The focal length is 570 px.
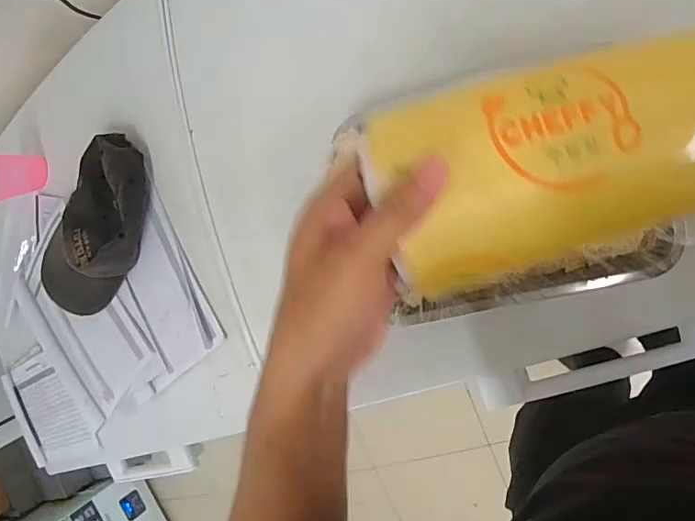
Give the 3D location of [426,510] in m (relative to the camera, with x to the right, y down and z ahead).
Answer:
(0.221, 0.813, 1.710)

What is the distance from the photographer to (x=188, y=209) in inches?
28.99

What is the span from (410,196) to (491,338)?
35.2 cm

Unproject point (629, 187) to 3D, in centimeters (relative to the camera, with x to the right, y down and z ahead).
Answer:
(13.5, -3.8, 24.8)

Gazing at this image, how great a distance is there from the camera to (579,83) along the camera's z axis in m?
0.253

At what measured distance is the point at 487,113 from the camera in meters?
0.263

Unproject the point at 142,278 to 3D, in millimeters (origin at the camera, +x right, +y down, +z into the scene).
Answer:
(-308, 19, 795)

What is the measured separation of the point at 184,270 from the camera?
75.2 cm

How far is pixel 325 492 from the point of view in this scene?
33.6 centimetres

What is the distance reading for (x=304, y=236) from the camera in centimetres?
27.4

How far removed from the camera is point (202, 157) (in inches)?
28.07

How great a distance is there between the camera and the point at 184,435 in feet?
2.762

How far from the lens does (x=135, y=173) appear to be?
73.8 cm
